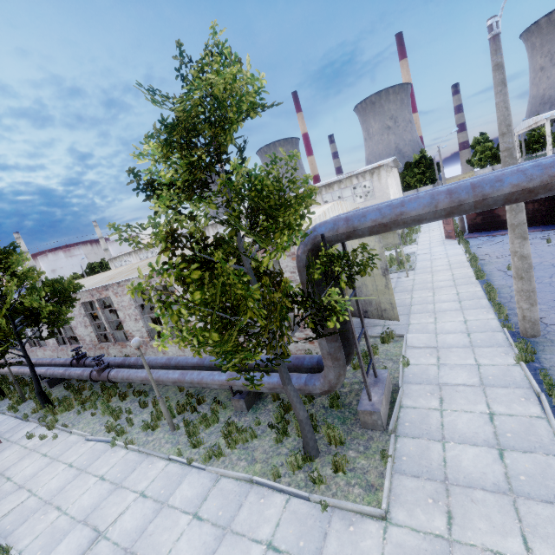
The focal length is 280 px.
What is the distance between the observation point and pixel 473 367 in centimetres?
812

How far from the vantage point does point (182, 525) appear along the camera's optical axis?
240 inches

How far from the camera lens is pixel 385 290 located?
11945 millimetres

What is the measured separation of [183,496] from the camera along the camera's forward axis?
6770mm

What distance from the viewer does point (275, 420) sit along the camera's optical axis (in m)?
8.29

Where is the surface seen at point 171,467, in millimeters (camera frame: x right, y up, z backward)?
(-2994, -5364, -7820)

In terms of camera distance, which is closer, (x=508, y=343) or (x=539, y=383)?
(x=539, y=383)

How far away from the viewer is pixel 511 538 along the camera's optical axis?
171 inches

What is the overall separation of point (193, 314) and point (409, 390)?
6744 millimetres

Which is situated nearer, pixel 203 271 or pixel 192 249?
pixel 192 249

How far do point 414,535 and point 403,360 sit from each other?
4.95 m

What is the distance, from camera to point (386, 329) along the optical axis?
1091cm

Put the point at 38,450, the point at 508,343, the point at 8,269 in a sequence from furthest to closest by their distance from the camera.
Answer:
the point at 8,269 → the point at 38,450 → the point at 508,343

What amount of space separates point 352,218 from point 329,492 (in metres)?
5.77

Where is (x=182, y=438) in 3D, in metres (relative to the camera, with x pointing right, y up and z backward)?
(-3.04, -5.16, -8.90)

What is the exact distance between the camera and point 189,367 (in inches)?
455

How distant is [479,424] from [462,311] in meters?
6.23

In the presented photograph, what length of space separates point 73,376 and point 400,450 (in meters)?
16.0

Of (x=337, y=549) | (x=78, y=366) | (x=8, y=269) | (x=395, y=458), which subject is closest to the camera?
(x=337, y=549)

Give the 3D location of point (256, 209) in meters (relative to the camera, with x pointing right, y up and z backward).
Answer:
(-0.41, 1.30, -5.31)

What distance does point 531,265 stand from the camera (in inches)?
322

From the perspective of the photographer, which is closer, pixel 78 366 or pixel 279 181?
pixel 279 181

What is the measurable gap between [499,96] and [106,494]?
15.1 metres
